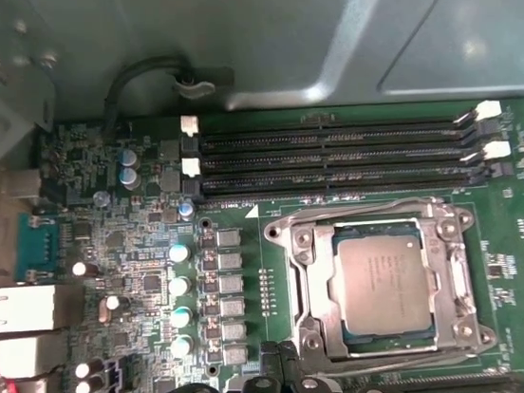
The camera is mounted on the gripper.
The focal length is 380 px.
Query: Scanning this image left to right, as in English, would you reach the green motherboard located at column 125, row 234 before or after the centre?
Result: Before
Query: Would a person facing the camera need to reach to their left to get the green motherboard located at column 125, row 234?
Result: No
